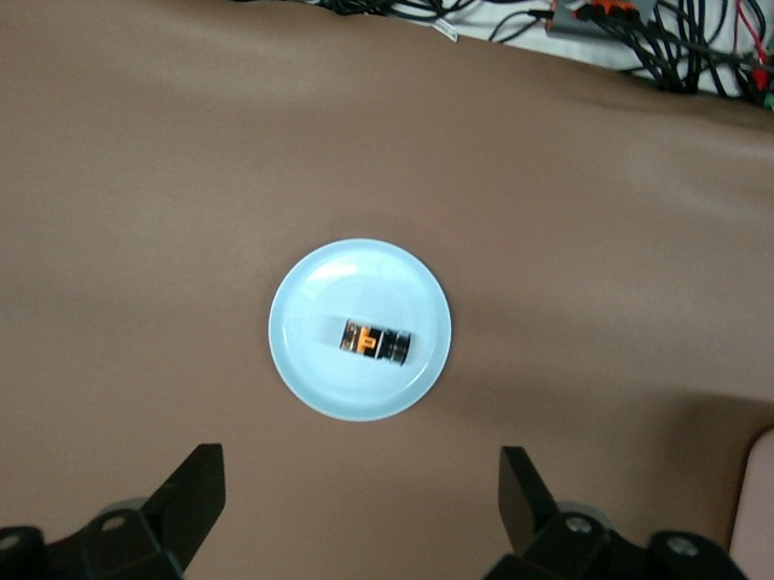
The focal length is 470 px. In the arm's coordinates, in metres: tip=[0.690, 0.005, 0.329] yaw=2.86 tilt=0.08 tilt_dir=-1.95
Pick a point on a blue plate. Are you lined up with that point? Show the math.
Blue plate: at (369, 283)
Spot straight below the gripper: (378, 357)
Offset right in the image ≈ -0.010 m
Offset up in the image ≈ 0.073 m
Image right, in the arm's axes = (cos(yaw), sin(yaw)) = (cos(2.86), sin(2.86)) = (-0.961, 0.278)
Image up, in the arm's axes = (-sin(yaw), cos(yaw)) = (-0.278, -0.961)
Move = offset right × image right + offset up × image up = -0.010 × (-0.961, 0.278) + 0.073 × (-0.278, -0.961) = (-0.011, -0.073) m
Target = tip + move = (0.690, 0.005) + (-0.011, -0.073) = (0.679, -0.068) m
Length of the move = √((-0.011)² + (-0.073)²) = 0.074 m
Lined up (within 0.02 m)? 0.074 ≥ 0.02, so no
